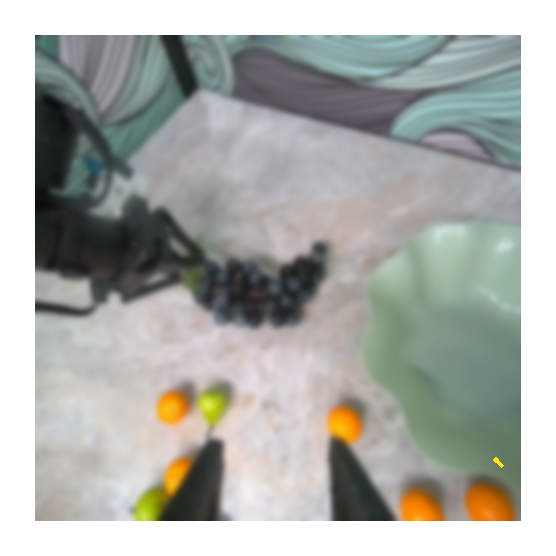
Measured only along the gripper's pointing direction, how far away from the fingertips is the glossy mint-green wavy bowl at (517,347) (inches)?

around 6.9 in

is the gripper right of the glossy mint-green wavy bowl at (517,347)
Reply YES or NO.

NO

